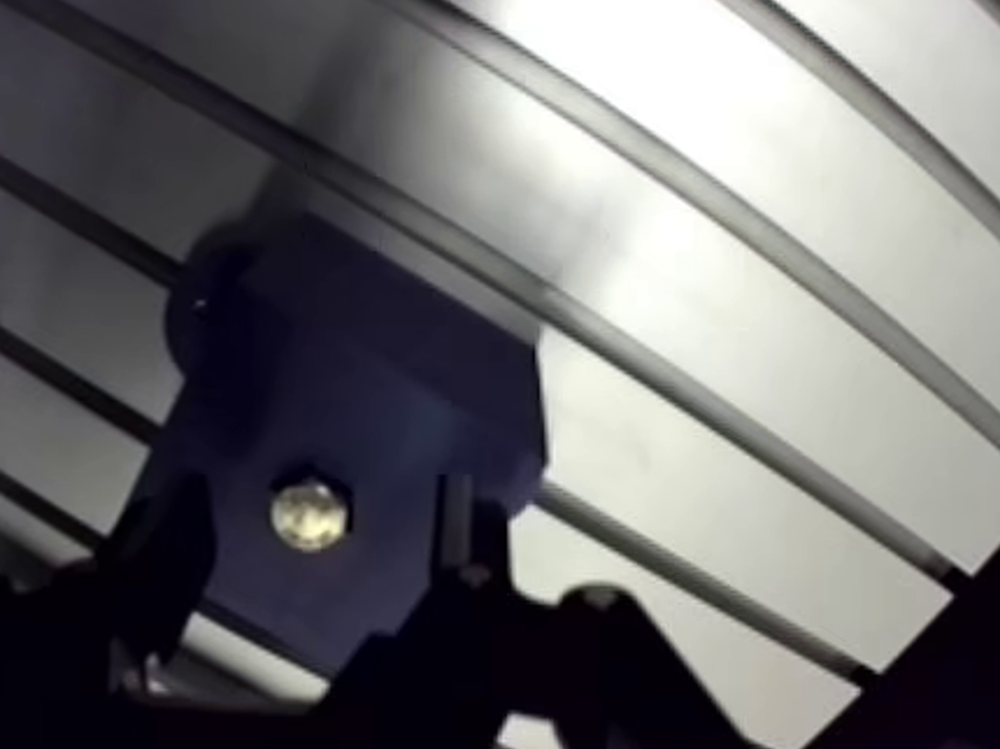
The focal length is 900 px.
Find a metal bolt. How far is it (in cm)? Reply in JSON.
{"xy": [305, 503], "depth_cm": 18.7}
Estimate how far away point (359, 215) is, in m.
0.237
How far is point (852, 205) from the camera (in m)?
0.230
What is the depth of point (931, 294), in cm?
23.9
